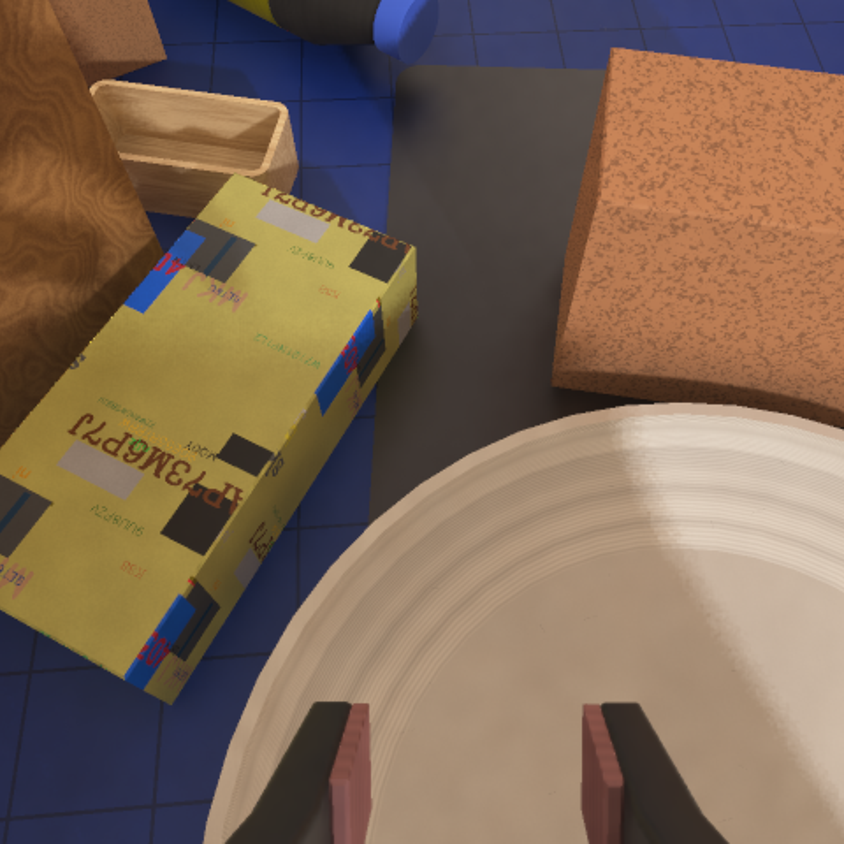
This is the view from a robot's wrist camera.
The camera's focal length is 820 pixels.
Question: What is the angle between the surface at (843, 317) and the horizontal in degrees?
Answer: around 90°

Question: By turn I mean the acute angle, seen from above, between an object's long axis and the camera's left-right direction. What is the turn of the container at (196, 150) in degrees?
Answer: around 10°

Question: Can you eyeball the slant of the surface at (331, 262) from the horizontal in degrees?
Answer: around 0°

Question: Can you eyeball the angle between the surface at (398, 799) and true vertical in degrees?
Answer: around 90°

